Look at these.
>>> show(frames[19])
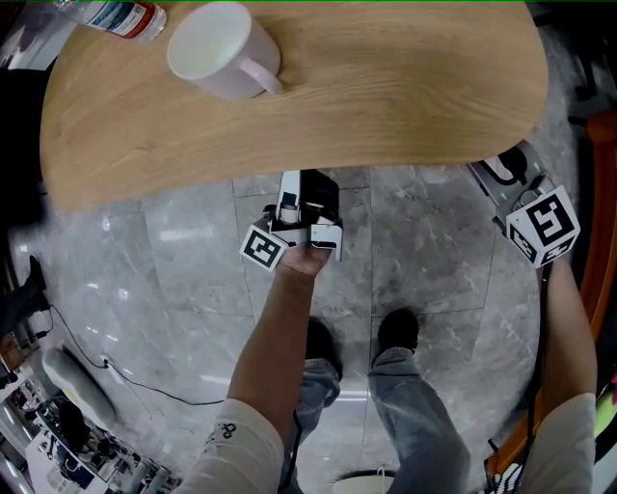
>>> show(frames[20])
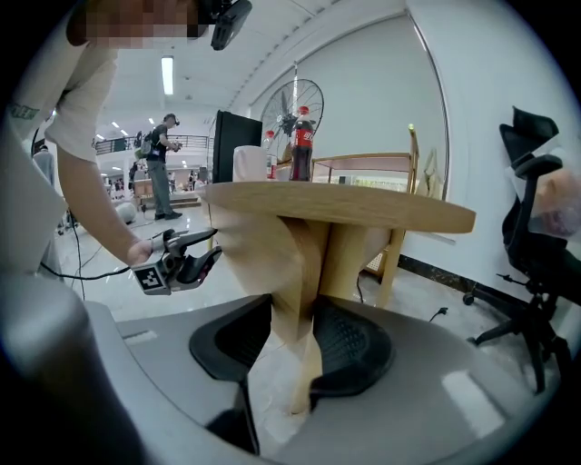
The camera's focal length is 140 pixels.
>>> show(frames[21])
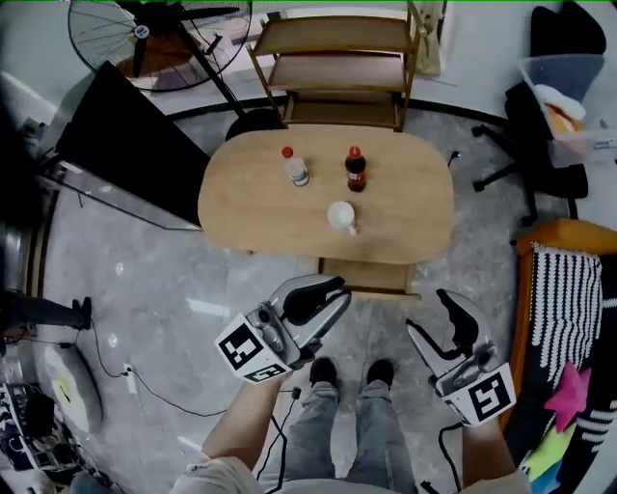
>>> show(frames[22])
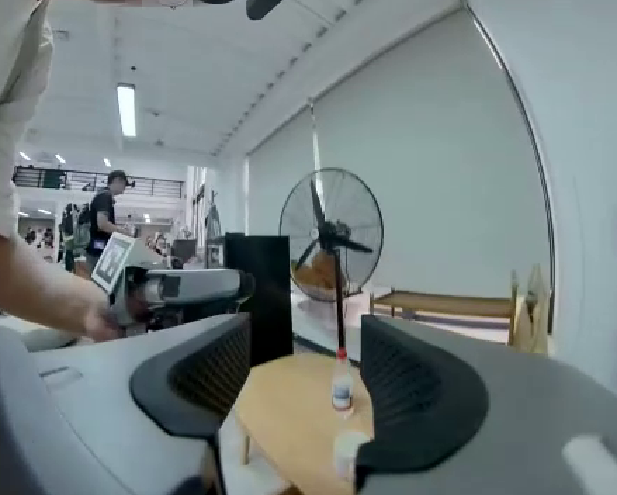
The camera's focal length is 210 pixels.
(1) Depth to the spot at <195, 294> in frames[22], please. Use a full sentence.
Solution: The scene depth at the spot at <195, 294> in frames[22] is 0.17 meters.
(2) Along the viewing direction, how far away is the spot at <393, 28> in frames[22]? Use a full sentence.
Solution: Looking through the camera, the spot at <393, 28> in frames[22] is about 1.03 meters away.
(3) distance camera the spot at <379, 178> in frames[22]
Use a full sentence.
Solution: Relative to the camera, the spot at <379, 178> in frames[22] sits at a depth of 1.49 meters.
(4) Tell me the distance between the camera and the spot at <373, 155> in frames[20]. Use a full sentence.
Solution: The camera sees the spot at <373, 155> in frames[20] at a depth of 0.63 meters.
